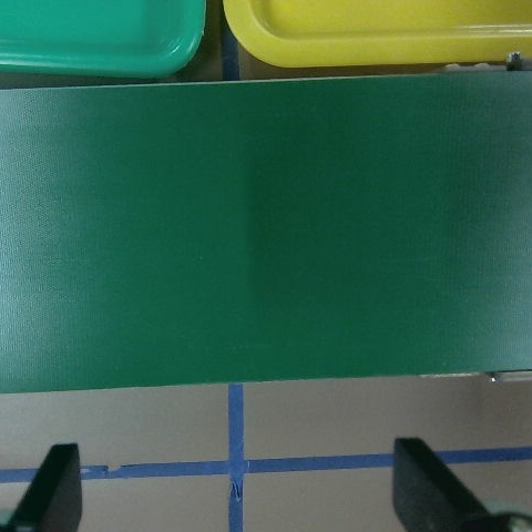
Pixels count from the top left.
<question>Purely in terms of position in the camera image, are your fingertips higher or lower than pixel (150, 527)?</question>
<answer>In the camera image, the fingertips appear higher than pixel (150, 527).</answer>
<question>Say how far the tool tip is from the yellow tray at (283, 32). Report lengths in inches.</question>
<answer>My estimate: 9.2 in.</answer>
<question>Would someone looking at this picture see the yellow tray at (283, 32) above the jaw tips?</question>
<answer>Yes.</answer>
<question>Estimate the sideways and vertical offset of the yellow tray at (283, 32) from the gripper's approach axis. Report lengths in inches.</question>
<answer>Move the gripper 1.5 in to the right and 6.8 in up.</answer>
